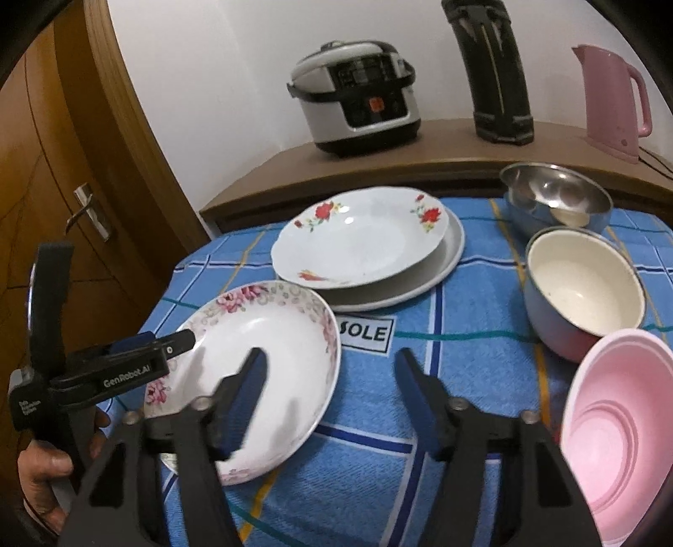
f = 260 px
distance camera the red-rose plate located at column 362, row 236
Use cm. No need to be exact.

approximately 27 centimetres

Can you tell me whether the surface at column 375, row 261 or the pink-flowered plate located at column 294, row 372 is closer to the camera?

the pink-flowered plate located at column 294, row 372

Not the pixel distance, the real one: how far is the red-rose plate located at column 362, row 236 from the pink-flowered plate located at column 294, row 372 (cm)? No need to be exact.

approximately 16 centimetres

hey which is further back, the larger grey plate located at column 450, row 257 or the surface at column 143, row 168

the surface at column 143, row 168

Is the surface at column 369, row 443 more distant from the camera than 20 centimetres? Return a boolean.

false

